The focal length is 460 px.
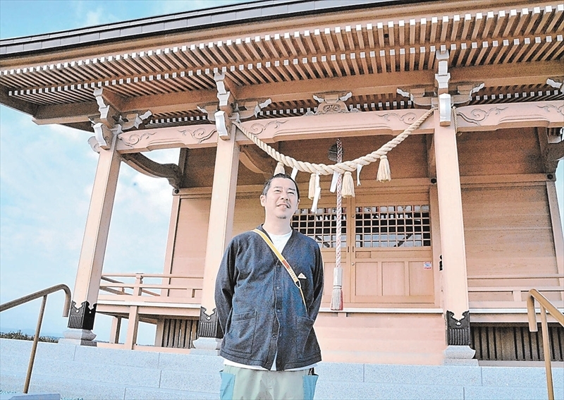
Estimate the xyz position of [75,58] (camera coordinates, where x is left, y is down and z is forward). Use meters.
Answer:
(2.72, -1.86, 6.04)

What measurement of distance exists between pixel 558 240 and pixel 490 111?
2787mm

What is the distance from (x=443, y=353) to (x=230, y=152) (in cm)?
357

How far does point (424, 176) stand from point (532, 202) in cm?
172

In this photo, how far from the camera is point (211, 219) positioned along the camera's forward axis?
19.5 ft

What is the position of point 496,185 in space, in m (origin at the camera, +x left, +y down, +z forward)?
(-3.54, -0.24, 7.55)

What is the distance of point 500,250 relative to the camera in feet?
23.9

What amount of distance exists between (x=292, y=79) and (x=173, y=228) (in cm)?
414

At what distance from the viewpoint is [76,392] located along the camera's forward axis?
4.49m

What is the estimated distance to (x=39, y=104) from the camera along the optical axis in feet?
24.1

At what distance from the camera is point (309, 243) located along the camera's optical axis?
2.05m

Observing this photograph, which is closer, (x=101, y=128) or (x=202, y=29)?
(x=202, y=29)

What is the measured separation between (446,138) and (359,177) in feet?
9.19

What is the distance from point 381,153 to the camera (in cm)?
551

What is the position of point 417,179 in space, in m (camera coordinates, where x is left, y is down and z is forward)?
(-2.29, -0.35, 7.78)

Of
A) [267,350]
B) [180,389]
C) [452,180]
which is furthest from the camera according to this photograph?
[452,180]

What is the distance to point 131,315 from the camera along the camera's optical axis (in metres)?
7.71

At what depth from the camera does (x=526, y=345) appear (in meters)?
6.71

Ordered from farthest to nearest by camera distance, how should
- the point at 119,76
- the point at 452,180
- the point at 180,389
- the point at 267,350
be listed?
the point at 119,76
the point at 452,180
the point at 180,389
the point at 267,350

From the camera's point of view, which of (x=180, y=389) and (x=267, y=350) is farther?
(x=180, y=389)

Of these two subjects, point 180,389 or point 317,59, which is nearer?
point 180,389

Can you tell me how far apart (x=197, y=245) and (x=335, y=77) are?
4.30 metres

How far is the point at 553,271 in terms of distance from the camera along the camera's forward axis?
22.9ft
